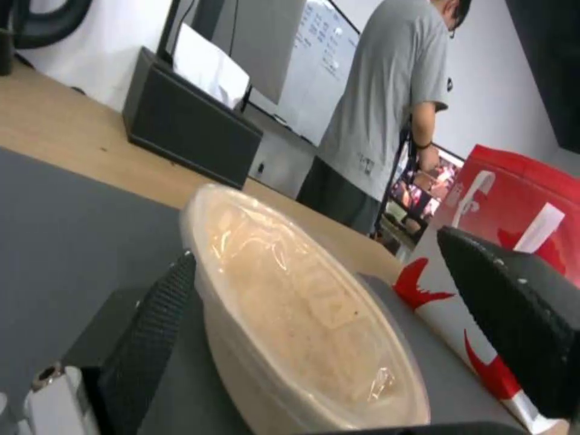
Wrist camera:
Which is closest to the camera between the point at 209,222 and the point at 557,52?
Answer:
point at 209,222
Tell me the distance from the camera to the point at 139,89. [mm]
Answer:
418
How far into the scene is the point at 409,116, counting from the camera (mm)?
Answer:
1195
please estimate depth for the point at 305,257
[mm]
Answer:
265
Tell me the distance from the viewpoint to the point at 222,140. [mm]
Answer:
483
